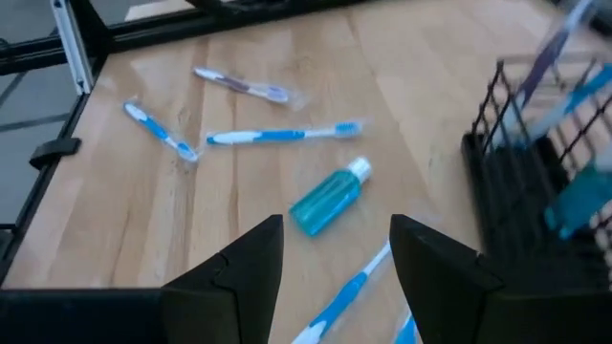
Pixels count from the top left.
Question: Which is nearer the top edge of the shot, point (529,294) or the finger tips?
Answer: The finger tips are nearer the top of the shot than point (529,294).

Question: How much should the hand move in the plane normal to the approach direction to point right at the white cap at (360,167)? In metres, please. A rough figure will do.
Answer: Shift 0.04m to the right and 0.04m down.

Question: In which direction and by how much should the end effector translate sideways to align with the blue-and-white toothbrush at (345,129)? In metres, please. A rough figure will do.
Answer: Close to 0.03m to the right.

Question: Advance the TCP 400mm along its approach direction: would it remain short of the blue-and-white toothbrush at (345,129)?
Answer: No

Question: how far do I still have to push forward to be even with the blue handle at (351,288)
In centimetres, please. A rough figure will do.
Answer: It's 10cm.

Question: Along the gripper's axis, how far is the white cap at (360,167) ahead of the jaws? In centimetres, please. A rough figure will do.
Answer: That'd be 18cm.

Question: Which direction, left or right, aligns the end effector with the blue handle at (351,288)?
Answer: Pretty sure it's right.

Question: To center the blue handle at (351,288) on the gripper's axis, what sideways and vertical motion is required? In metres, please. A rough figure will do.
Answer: Go 0.02m to the right and 0.12m down.

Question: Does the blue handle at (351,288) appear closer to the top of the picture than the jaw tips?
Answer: No.

